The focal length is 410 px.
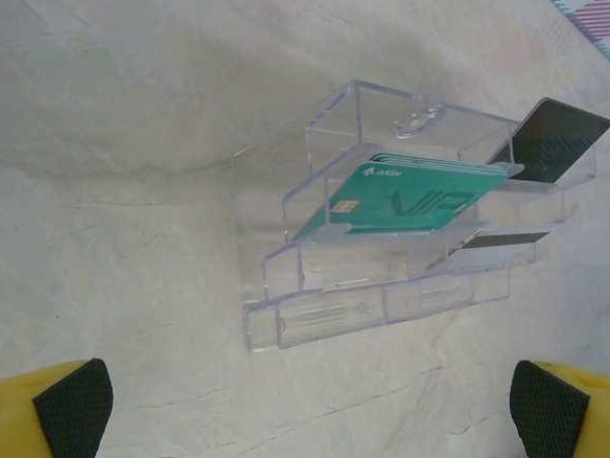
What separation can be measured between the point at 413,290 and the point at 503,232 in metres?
0.076

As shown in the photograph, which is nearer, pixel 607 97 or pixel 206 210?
pixel 206 210

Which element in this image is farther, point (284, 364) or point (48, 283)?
point (284, 364)

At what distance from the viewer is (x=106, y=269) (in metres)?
0.176

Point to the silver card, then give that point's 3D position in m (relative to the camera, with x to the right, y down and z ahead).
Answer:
(501, 241), at (0.118, 0.007, 0.243)

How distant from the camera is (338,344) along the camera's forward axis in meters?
0.242

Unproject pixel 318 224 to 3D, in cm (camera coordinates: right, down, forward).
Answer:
(0.5, -0.2, 15.9)

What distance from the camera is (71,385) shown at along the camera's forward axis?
0.079m

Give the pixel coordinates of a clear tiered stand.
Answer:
[324,311]

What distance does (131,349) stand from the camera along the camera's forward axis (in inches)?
7.00

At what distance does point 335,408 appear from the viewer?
235mm

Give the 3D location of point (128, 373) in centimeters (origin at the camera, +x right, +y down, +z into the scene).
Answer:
(-7.6, 6.2, 17.6)

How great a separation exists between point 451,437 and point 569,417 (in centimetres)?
24.9

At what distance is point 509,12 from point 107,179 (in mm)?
436

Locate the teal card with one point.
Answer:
[407, 201]

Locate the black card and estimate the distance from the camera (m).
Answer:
(559, 138), 0.220 m

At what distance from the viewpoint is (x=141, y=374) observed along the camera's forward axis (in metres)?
0.179

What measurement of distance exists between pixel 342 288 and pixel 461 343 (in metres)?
0.122

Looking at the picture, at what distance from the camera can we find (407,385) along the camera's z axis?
270 millimetres

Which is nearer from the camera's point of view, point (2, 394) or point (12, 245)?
point (2, 394)

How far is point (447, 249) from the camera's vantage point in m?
0.227
